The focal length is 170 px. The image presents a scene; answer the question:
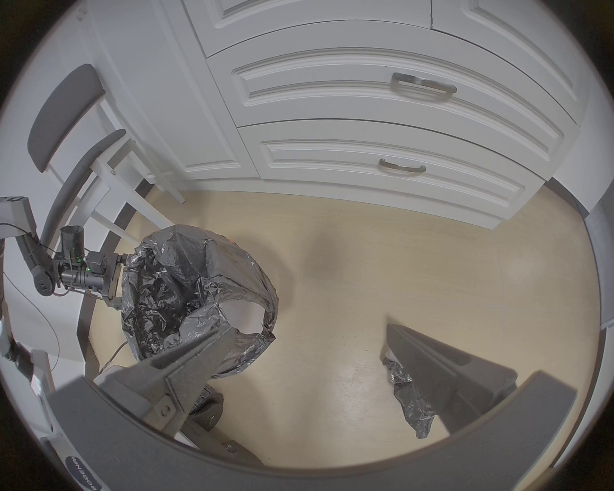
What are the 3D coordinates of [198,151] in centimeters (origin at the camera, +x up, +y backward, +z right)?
(31.0, -43.9, -35.7)

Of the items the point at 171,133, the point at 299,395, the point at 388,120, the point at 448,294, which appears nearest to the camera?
the point at 388,120

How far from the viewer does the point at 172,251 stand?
0.23 meters

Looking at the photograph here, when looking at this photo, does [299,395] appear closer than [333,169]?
Yes

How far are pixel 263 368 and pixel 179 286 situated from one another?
267mm

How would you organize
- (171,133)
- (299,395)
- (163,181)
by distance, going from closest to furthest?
1. (299,395)
2. (171,133)
3. (163,181)

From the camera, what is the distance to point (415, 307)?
1.123 ft

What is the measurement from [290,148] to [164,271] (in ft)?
1.27

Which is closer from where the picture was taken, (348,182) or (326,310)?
(326,310)

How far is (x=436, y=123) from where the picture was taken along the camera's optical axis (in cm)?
21.3

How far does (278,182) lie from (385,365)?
1.918ft

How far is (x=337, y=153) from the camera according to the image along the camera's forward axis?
357 mm

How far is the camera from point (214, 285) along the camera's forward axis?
0.17 m

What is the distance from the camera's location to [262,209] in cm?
55.7

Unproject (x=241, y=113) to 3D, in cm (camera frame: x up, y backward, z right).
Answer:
(30.4, -30.6, -15.1)

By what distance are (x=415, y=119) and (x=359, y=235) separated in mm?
311

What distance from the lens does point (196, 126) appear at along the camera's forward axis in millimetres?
349

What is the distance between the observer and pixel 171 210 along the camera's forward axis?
0.67 meters

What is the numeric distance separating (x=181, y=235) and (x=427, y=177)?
0.52 m

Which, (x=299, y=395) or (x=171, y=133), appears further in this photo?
(x=171, y=133)

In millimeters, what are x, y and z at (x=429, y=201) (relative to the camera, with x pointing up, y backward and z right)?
(125, -397, 350)

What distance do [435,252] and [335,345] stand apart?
0.36 m

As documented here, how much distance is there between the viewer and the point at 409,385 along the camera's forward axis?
0.700 ft
